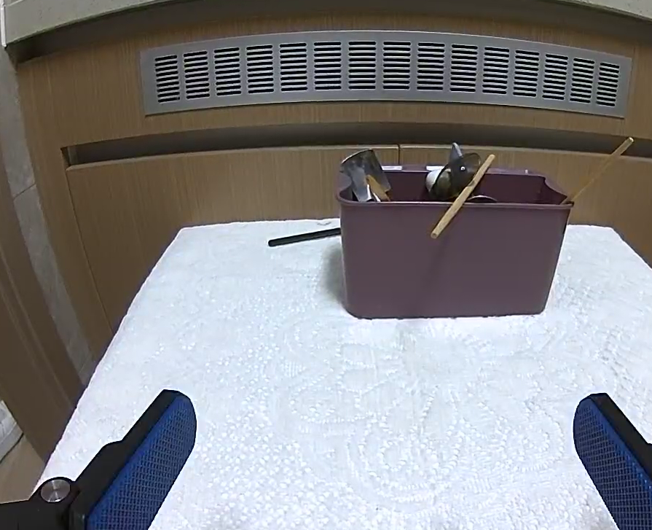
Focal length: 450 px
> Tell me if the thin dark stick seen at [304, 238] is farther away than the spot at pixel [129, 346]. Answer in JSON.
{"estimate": true}
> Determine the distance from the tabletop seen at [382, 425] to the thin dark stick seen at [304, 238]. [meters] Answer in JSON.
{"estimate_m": 0.268}
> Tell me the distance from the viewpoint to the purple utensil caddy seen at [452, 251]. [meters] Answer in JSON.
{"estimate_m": 0.331}
